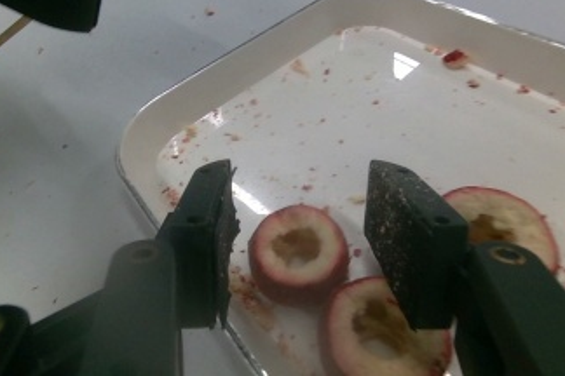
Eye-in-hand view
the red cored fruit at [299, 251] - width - 0.026 m
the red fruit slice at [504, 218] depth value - 0.096 m
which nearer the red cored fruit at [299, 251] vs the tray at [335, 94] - The red cored fruit
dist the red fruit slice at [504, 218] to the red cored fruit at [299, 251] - 0.054 m
